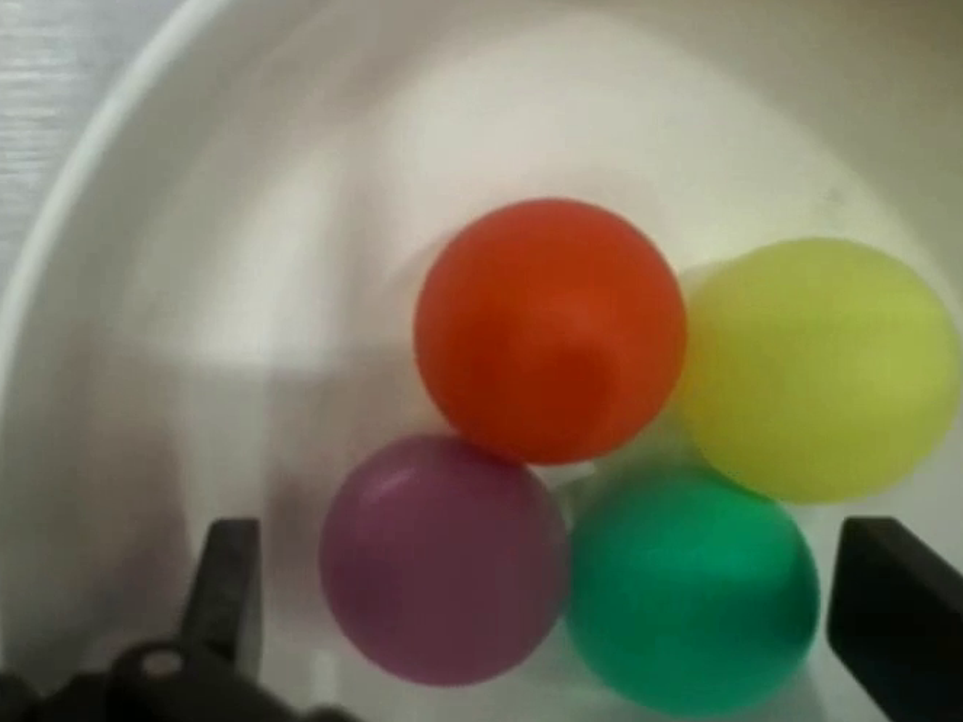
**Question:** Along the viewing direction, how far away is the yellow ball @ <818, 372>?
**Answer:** 149 millimeters

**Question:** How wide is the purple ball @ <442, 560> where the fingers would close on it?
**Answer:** 40 millimeters

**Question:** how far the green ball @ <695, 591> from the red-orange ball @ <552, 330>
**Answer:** 47 millimeters

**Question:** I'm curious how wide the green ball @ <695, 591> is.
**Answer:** 39 millimeters

